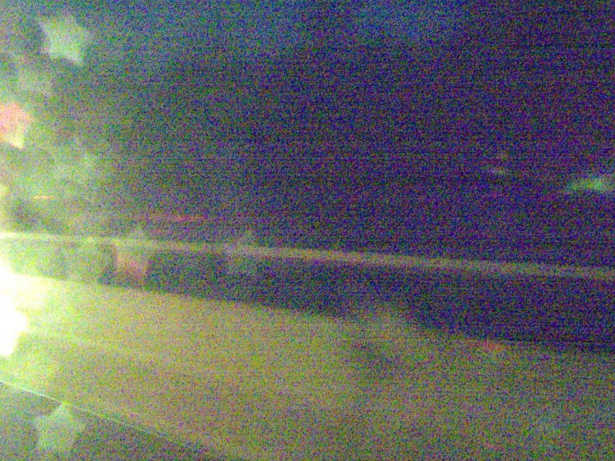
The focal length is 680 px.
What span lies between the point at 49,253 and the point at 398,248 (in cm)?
502

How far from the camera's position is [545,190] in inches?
1297

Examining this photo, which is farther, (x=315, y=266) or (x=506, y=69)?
(x=506, y=69)

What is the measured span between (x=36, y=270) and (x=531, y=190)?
28.7 meters

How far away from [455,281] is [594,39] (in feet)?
99.6

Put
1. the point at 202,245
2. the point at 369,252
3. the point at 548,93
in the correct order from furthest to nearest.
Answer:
the point at 548,93 > the point at 202,245 > the point at 369,252

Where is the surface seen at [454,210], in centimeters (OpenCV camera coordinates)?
(638, -86, 2999)

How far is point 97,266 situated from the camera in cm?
783

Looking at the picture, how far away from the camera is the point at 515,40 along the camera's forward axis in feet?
107

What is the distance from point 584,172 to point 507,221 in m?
17.3

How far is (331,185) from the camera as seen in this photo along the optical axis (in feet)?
143

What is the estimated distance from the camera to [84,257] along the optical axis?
796 cm

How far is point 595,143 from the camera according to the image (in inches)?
1117

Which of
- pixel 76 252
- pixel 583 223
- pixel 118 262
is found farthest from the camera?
pixel 583 223

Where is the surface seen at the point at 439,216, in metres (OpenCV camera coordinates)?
(5.36, -0.58, 27.94)

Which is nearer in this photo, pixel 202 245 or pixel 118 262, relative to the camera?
pixel 202 245

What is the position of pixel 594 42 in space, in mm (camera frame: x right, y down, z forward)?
(13334, -8560, 31814)

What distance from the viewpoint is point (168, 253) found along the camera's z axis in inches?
279

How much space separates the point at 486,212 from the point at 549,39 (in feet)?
29.8

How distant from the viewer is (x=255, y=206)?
37645mm

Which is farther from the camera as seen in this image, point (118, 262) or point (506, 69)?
point (506, 69)

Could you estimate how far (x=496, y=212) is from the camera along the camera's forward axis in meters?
26.9

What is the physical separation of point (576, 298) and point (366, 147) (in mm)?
37418
